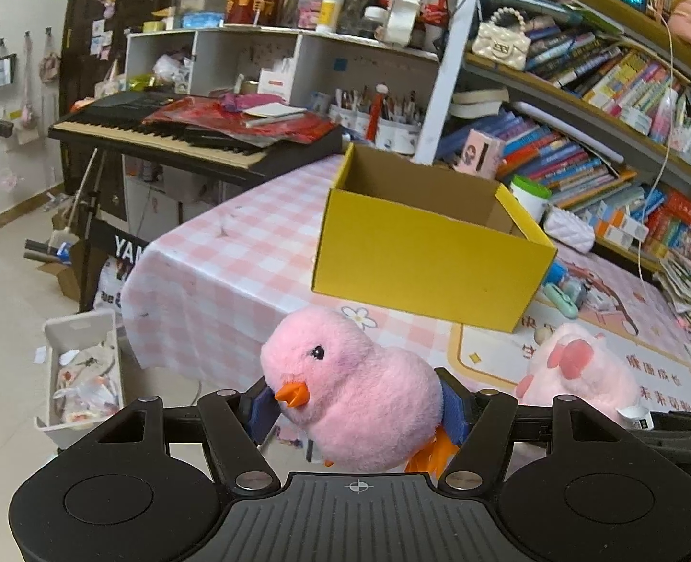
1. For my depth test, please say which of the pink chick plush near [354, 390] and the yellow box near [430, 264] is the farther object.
The yellow box.
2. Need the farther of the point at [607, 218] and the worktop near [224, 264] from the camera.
The point at [607, 218].
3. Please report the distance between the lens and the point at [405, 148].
96.7 centimeters.
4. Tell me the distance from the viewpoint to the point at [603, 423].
7.0 centimeters.
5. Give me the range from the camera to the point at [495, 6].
60.8 centimeters.
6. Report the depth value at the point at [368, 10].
75.4 centimeters.
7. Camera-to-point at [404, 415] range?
10.9 centimeters.
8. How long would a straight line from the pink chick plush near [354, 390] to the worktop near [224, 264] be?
31.6 centimeters.
